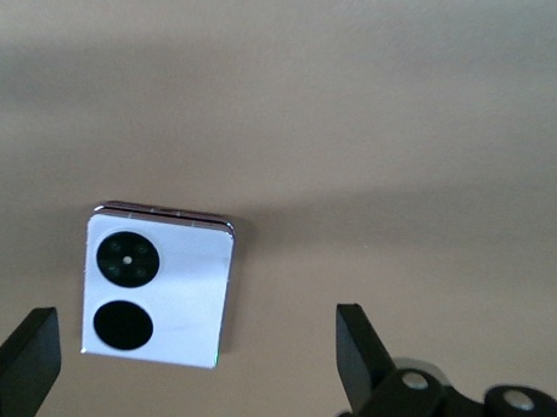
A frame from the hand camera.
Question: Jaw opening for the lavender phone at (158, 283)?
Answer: 2.9 in

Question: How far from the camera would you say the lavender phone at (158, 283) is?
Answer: 9.3 in

